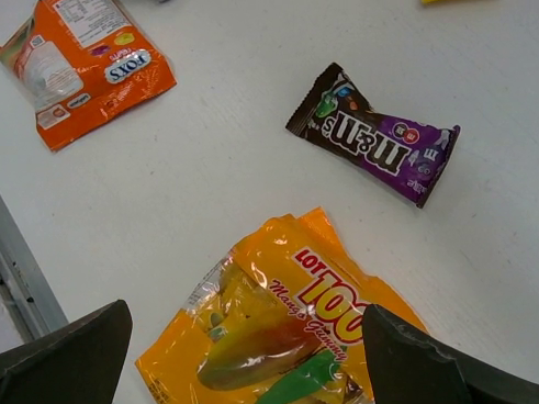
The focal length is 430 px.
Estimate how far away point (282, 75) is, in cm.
37.3
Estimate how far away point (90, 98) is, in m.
0.385
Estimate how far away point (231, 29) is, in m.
0.394
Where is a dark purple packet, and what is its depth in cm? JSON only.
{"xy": [406, 153], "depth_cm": 31.4}
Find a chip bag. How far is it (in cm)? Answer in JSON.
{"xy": [257, 378], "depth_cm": 26.8}
